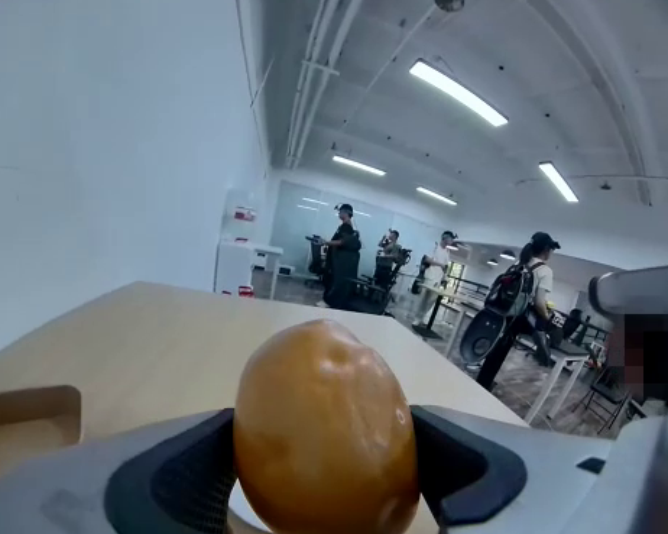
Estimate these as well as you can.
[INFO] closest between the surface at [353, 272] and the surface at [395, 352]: The surface at [395, 352].
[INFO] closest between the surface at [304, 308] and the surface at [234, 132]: The surface at [304, 308].
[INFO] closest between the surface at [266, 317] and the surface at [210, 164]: The surface at [266, 317].
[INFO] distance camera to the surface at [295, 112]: 2634 millimeters.
